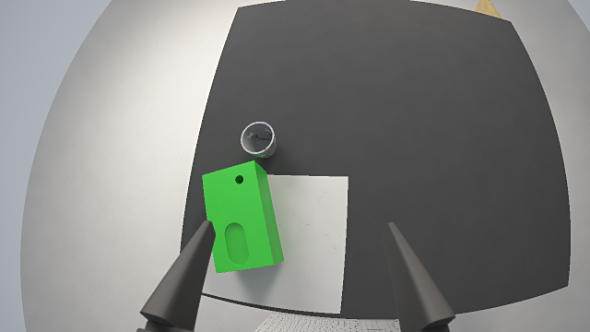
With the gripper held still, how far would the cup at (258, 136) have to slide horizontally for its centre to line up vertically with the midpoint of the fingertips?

214 mm

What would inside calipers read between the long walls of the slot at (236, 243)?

37 mm

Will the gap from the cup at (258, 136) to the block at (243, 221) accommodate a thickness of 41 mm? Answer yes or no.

no

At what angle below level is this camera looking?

70 deg

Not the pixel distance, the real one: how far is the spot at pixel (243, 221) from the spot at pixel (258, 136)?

186 mm

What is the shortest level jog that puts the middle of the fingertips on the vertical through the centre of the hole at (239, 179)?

170 mm

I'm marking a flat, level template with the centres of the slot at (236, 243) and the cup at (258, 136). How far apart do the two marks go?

194 mm

